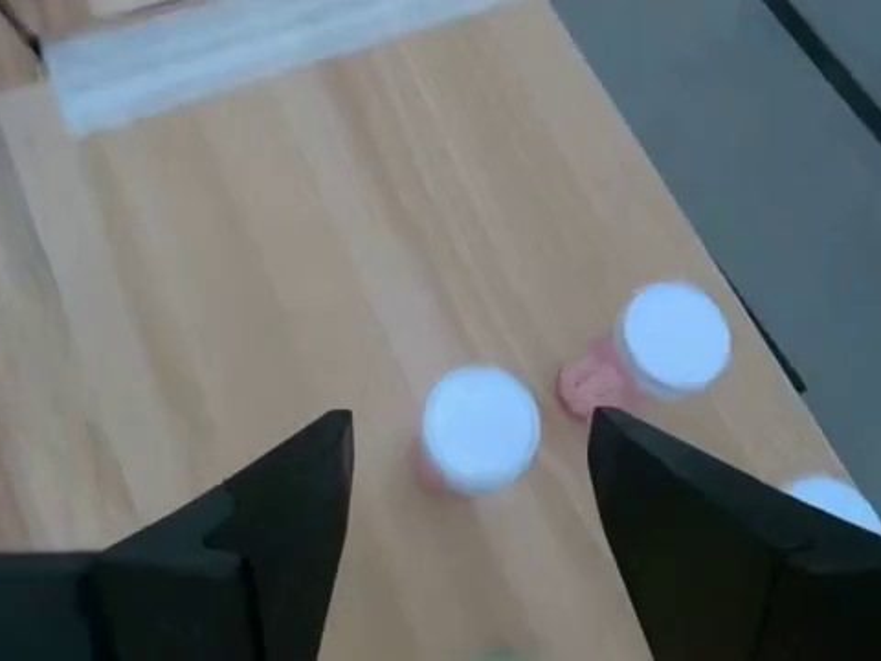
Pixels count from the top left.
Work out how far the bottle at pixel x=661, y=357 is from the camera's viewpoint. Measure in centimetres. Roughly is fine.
14 cm
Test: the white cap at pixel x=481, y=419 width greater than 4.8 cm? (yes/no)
no
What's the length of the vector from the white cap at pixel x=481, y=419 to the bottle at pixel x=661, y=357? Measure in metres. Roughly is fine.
0.05 m
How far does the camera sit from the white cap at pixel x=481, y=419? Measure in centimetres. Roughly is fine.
13 cm
